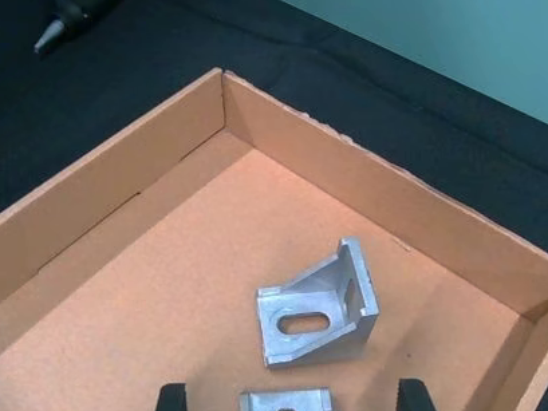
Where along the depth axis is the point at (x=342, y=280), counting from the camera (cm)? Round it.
22 cm.
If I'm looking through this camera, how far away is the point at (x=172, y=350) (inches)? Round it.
9 in.
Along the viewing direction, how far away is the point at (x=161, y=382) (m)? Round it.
0.21 m.
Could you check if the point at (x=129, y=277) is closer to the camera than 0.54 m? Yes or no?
Yes.
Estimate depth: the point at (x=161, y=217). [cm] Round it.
26 cm.
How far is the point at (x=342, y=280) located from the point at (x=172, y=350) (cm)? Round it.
8 cm.
